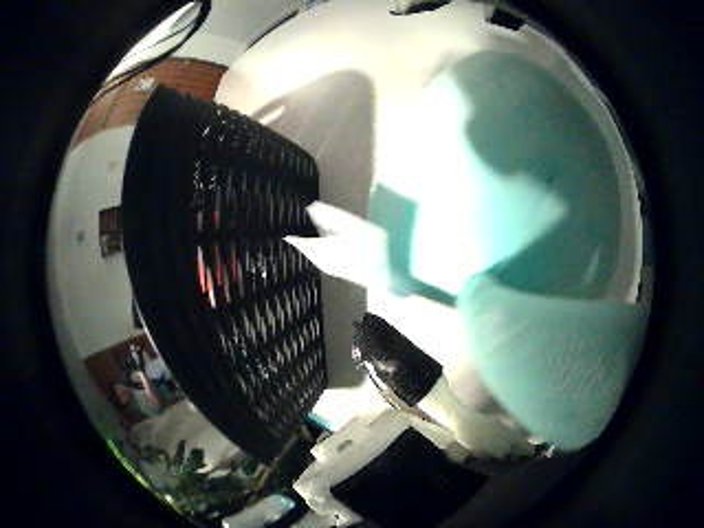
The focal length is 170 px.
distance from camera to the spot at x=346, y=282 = 159 millimeters.
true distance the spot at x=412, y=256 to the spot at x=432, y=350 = 91 millimeters.
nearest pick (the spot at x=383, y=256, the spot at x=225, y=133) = The spot at x=225, y=133.
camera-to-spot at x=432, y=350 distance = 131 millimeters.
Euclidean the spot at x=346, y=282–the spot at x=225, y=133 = 147 millimeters.
